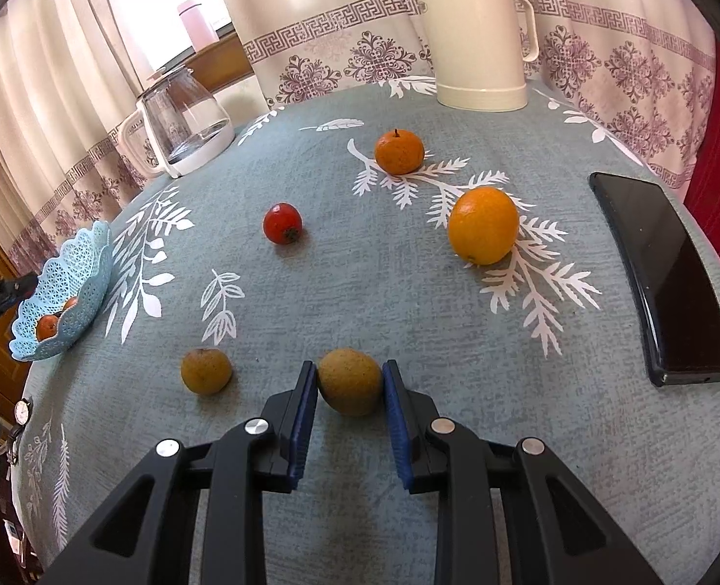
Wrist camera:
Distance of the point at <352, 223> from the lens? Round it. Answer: 20 cm.
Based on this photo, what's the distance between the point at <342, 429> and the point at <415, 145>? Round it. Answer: 20 cm.
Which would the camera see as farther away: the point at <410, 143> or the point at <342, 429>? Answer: The point at <410, 143>.
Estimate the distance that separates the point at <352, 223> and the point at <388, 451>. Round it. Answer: 14 cm.
